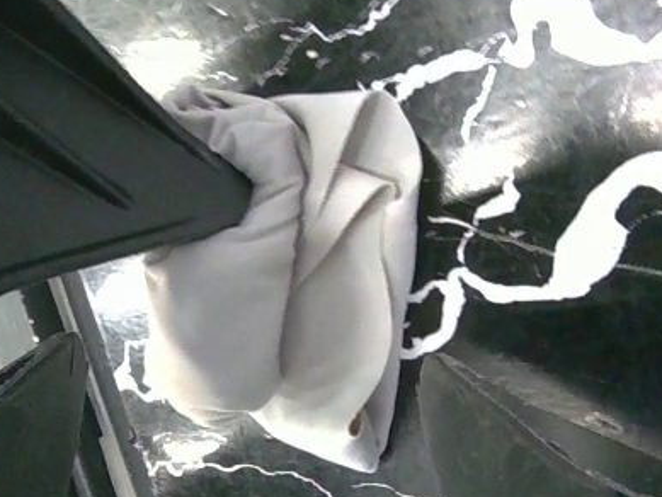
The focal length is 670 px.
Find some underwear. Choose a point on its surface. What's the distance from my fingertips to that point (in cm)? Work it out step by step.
Where the fingertips would meet: pixel (245, 368), depth ≈ 14.9 cm
Underwear: pixel (298, 266), depth ≈ 17.7 cm
Forward = object depth - fingertip depth = 17.7 - 14.9 = 2.8 cm
Right of the fingertips ≈ 1.4 cm
Down from the fingertips ≈ -2.3 cm
Distance = √(forward² + right² + down²) = √(2.8² + 1.4² + (-2.3)²) = 3.9 cm
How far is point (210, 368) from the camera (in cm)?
16.8
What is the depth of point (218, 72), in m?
0.18
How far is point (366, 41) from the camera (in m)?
0.16
